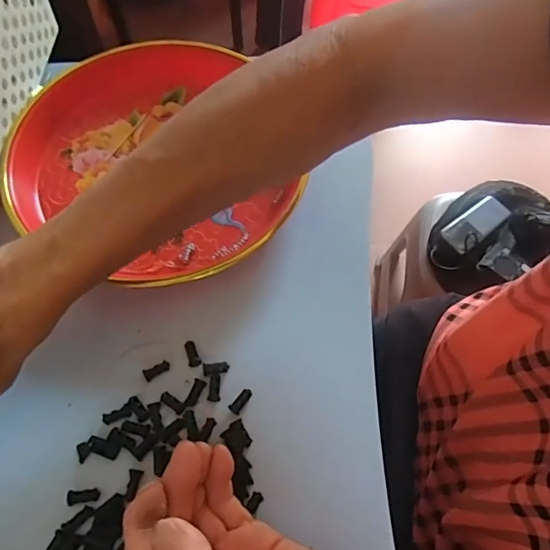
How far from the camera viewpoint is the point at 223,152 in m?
0.238

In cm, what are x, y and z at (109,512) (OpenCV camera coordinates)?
(-9.1, 13.1, 25.9)

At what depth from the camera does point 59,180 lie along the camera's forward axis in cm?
35.9

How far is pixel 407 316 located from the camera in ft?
1.636

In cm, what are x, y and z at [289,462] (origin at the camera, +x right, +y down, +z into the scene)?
(0.9, 11.1, 27.7)

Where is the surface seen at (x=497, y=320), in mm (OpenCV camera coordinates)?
(154, 31, 325)

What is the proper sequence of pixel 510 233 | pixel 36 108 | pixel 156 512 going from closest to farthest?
pixel 156 512 → pixel 36 108 → pixel 510 233

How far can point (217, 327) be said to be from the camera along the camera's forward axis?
310 millimetres

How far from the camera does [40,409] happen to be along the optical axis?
0.942 feet

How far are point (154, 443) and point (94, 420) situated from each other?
0.040m

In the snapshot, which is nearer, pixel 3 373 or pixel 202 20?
pixel 3 373

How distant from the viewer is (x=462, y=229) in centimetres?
76.3

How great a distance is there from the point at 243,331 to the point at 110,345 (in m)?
0.087

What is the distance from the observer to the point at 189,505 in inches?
8.82

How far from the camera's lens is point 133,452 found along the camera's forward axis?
0.899ft

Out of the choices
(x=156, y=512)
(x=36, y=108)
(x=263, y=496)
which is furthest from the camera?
(x=36, y=108)

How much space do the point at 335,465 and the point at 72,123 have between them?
324 mm

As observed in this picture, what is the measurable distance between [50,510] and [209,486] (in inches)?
3.78

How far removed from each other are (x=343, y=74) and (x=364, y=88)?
1.3cm

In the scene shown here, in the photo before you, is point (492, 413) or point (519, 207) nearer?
point (492, 413)

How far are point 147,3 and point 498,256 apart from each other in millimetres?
1462

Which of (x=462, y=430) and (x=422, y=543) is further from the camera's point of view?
(x=422, y=543)

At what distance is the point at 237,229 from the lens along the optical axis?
0.341 meters
